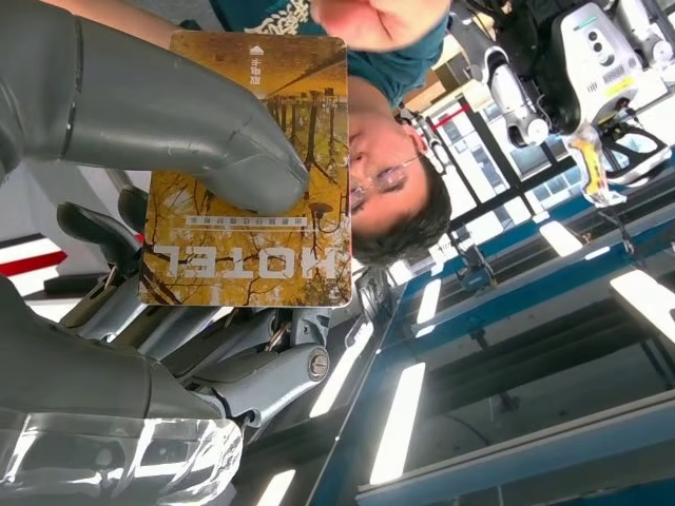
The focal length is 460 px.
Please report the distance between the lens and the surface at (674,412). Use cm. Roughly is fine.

216 centimetres, roughly.

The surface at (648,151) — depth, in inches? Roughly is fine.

Depth: 69 inches.

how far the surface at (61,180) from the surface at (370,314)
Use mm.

Approximately 4105 millimetres.

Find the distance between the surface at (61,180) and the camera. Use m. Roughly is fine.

Its depth is about 1.39 metres.

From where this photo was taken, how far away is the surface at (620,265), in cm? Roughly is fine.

Close to 394 centimetres.

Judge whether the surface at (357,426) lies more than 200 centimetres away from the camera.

Yes.

